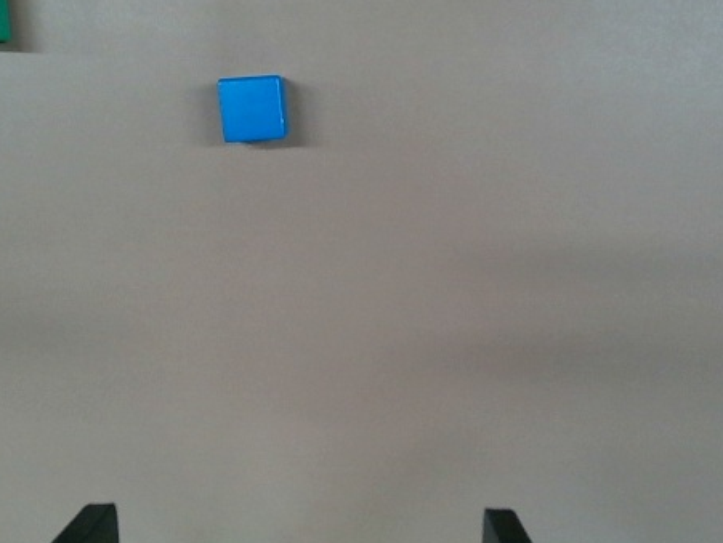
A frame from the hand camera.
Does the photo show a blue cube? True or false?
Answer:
True
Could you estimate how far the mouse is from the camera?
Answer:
I can't see the mouse here.
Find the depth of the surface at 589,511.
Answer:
68.4 cm from the camera.
